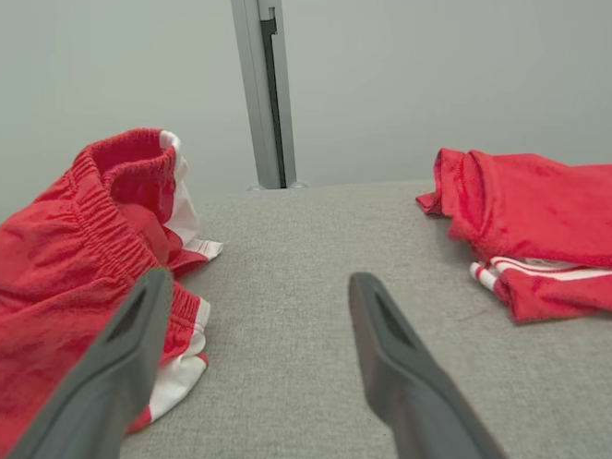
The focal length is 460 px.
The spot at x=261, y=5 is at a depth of 24.6 in.
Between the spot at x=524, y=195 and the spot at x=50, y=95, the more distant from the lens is the spot at x=50, y=95.
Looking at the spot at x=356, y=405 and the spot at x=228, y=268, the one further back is the spot at x=228, y=268.
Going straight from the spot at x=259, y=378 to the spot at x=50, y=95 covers 26.3 in.
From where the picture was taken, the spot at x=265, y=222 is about 14.7 in away.
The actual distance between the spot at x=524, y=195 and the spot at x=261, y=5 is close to 18.4 in.
